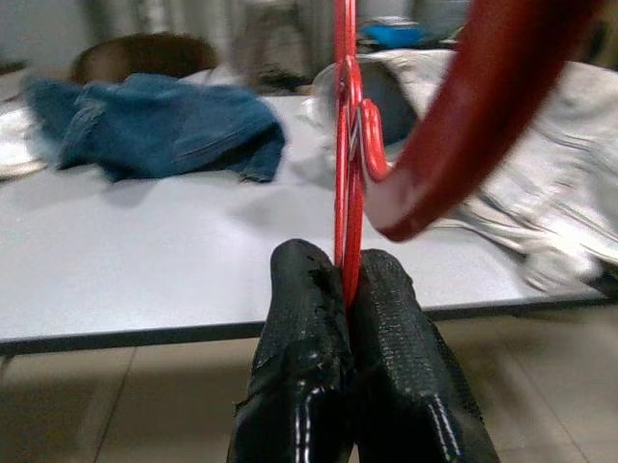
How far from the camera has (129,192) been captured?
445 millimetres

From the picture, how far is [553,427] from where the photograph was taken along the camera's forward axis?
79.9cm

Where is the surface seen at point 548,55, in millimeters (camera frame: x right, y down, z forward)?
(33, -24, 54)

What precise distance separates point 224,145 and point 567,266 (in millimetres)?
369

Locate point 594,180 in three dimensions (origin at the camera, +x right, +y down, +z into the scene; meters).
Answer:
(0.246, -0.041, 0.339)

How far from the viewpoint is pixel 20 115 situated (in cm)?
61.3

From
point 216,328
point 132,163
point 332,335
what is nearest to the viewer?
point 332,335

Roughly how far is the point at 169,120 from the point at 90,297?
28.3cm

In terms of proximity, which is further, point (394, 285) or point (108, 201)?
point (108, 201)

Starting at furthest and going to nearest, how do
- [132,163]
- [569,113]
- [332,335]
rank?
[132,163] > [569,113] > [332,335]

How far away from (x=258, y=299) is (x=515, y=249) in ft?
0.734

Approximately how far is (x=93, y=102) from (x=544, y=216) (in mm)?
497

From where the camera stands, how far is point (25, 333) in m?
0.265

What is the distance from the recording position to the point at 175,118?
0.507 meters

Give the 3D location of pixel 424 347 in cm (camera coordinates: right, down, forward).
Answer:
(1.8, 1.9, 6.2)

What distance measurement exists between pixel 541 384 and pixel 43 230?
0.955 meters

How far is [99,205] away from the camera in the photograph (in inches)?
16.38

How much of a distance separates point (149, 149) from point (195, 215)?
13.3 centimetres

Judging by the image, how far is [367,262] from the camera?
8.1cm

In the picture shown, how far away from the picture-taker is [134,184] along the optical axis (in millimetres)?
462

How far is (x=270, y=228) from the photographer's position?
38.5cm

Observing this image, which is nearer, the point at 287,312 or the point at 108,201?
the point at 287,312

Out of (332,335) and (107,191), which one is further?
(107,191)
